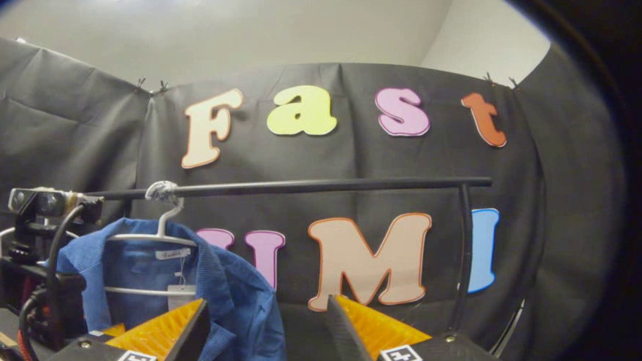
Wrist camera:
Estimate the camera's range to the spot at (112, 53).
About 666 millimeters

Estimate the camera's range to the spot at (173, 131).
About 853 millimeters

Estimate the camera's range to the spot at (242, 326).
About 309 millimeters

Estimate the camera's range to the spot at (179, 322).
About 81 millimeters

Estimate the camera's range to the spot at (376, 108).
About 833 millimeters

Estimate the camera's range to the spot at (223, 168).
About 768 millimeters

Estimate depth: the spot at (407, 277).
About 611 millimeters

What's the 3D distance the spot at (242, 326) to the spot at (223, 168)?
About 611 millimeters

